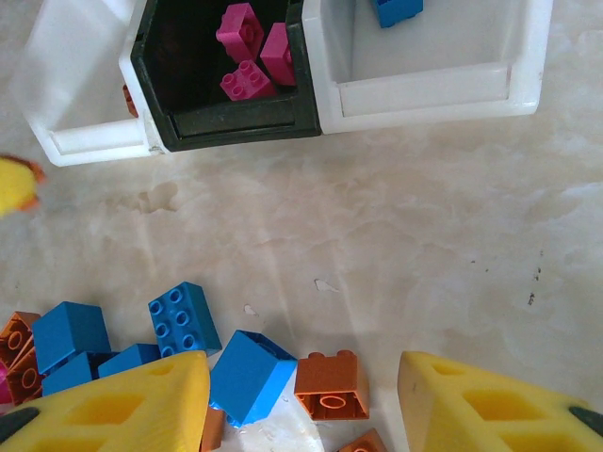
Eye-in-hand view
**Which side of the blue lego at x=252, y=372 is the midpoint between the six-stud blue brick at x=394, y=16 and the blue lego at x=252, y=372, left or right?**
right

**If the robot clears objects from left to right in the image, which does it pick first, the six-stud blue brick at x=394, y=16 or the blue lego at x=252, y=372?**
the blue lego

**Measuring distance in pixels from the image's bottom edge, which of the blue lego at x=252, y=372 or the six-stud blue brick at x=394, y=16 is closer?**
the blue lego

